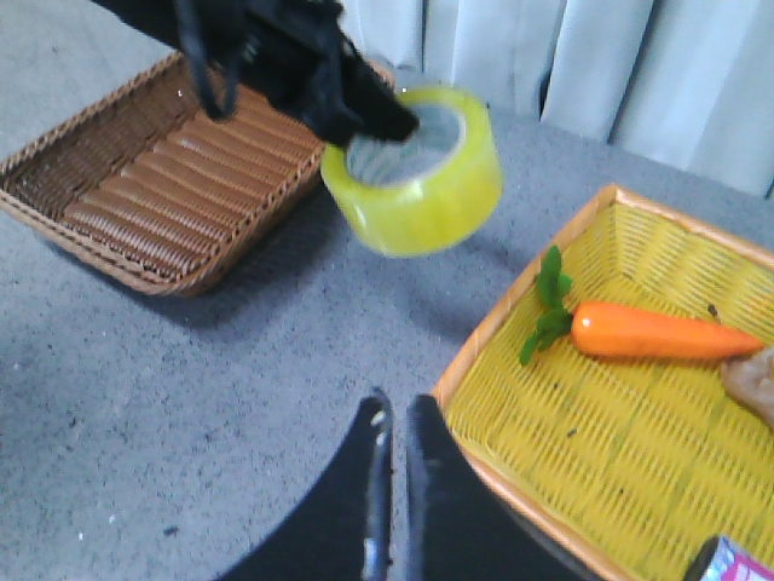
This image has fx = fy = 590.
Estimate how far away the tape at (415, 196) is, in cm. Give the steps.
Actual size ~ 9.9 cm
Opposite edges: (349, 225), (490, 124)
Apparent size = sqrt((490 - 349)**2 + (225 - 124)**2) = 173 px
Distance = focal length * actual size / apparent size = 590 * 9.9 / 173 = 33.8 cm
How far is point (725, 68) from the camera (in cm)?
53.5
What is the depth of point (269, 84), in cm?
33.6
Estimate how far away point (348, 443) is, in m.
0.10
